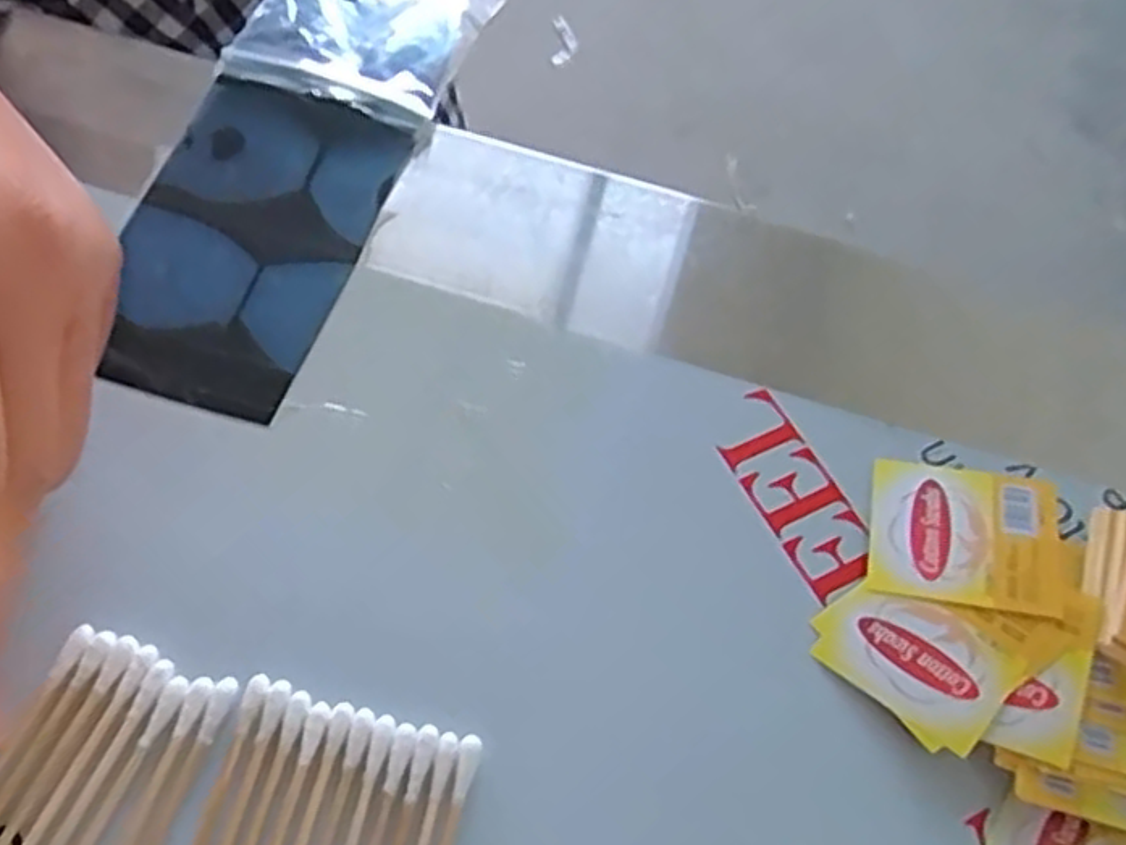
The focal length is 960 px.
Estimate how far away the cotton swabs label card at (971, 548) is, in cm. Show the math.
Endpoints: (868, 547), (1076, 575)
Actual span ≈ 5.1 cm
Span in pixels = sqrt((1076 - 868)^2 + (575 - 547)^2) = 210 px
Distance from the camera = focal length * actual span / span in pixels = 960 * 5.1 / 210 = 23.3 cm
